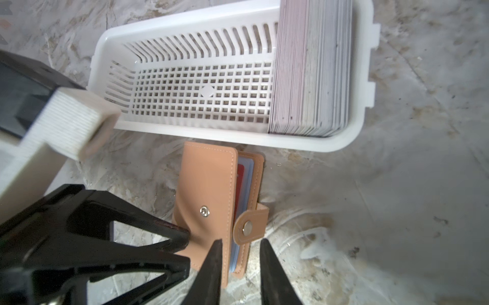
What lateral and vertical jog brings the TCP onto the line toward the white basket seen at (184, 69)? Left: 68 millimeters / up: 79 millimeters.
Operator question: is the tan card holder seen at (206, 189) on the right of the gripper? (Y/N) N.
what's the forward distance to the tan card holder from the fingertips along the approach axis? 51 millimeters.
